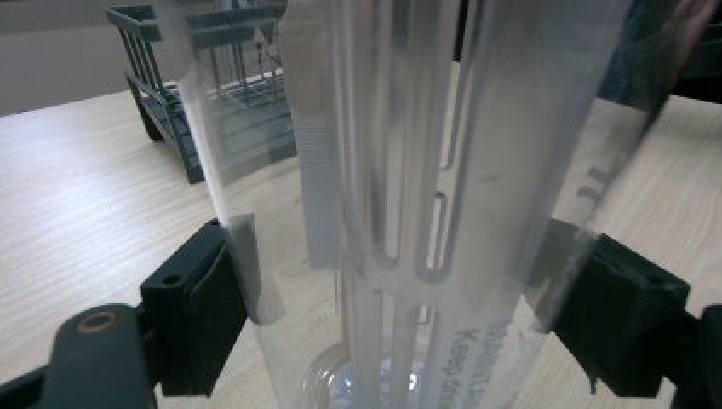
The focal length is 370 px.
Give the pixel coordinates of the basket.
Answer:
[171, 109]

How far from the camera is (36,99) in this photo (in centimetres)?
129.6

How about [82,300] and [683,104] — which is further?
[683,104]

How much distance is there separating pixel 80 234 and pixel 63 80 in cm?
149.1

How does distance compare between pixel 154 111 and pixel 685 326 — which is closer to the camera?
pixel 685 326

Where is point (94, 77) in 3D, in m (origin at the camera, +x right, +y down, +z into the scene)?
(-0.996, -0.476, 1.369)

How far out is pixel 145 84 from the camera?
26.1 cm

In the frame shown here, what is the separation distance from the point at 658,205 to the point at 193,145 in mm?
330

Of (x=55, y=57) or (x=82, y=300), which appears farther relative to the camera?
(x=55, y=57)

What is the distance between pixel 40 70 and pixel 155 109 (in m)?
1.41

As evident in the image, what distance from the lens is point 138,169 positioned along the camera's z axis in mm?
284

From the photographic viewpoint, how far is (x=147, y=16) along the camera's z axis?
275mm

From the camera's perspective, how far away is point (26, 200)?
0.814ft

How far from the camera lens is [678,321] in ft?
0.21

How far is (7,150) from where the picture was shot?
309 millimetres

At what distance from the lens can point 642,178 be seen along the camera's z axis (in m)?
0.28

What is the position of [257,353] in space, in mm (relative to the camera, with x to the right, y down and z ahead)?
(-44, 63, 156)

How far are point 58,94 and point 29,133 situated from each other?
4.301ft
